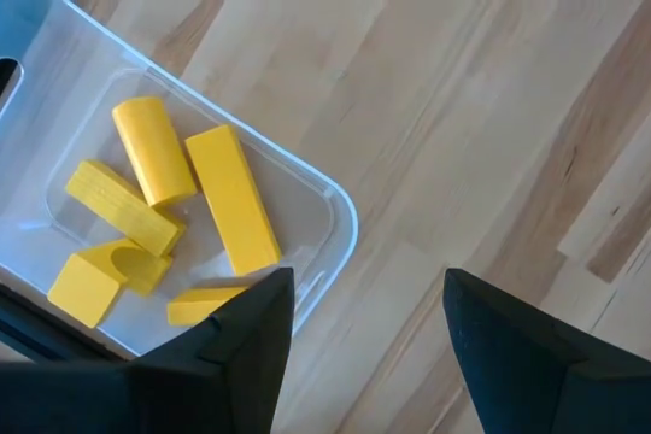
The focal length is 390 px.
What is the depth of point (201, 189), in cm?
25.6
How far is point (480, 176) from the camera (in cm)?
25.4
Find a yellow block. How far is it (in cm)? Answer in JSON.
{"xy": [215, 151], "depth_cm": 23.7}
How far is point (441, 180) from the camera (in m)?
0.255
